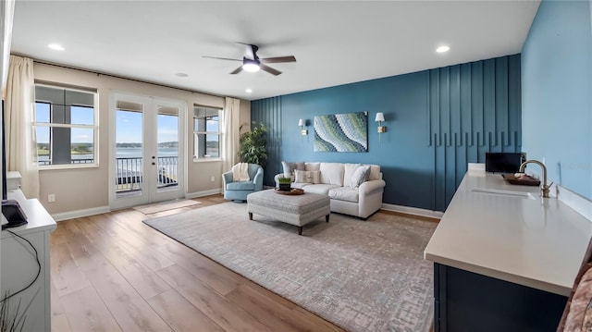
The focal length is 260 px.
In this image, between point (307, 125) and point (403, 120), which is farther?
point (307, 125)

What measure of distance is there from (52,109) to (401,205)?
20.0ft

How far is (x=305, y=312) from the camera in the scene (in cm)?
188

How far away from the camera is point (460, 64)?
4031mm

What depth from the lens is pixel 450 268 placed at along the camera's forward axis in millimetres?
953

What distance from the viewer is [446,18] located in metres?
2.63

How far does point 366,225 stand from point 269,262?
181 cm

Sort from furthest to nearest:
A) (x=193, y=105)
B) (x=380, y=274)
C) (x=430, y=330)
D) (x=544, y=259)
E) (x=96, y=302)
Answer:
(x=193, y=105) > (x=380, y=274) > (x=96, y=302) > (x=430, y=330) > (x=544, y=259)

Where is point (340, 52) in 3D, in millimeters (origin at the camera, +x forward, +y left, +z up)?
(3561, -619, 1569)

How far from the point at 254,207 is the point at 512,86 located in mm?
4091

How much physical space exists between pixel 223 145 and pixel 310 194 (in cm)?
348

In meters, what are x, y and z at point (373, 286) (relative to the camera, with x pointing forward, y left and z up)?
(2.20, -0.66, -1.02)

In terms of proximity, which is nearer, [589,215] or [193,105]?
[589,215]

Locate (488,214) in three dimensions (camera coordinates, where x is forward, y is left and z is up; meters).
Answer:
(1.36, -1.02, -0.25)

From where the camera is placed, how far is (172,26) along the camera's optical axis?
2824mm

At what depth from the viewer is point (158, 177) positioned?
18.0ft

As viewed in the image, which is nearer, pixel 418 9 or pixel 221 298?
pixel 221 298

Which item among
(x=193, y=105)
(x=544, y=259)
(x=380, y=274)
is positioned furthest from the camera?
(x=193, y=105)

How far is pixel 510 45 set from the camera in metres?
3.32

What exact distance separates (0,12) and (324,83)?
486 cm

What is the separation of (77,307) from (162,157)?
13.4ft

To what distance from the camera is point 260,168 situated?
18.8ft

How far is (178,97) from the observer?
5621mm
